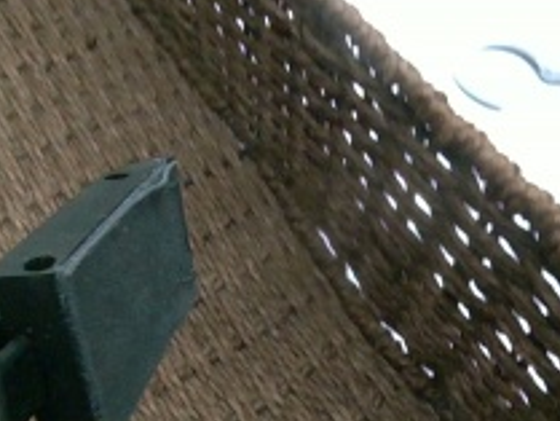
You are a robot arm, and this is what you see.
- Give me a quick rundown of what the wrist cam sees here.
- The view looks down into a brown woven basket, with light showing through gaps in its side. A dark gripper finger reaches in from the left. Past the rim at the upper right is a bright white area with a thin grey-blue curved shape on it.
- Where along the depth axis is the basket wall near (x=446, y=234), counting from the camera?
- 6.5 in.
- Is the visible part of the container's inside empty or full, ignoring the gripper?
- The part in view looks empty.
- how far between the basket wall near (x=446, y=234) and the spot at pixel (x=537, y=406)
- 2.3 in.
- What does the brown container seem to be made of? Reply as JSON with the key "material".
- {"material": "woven wicker or similar fibre"}
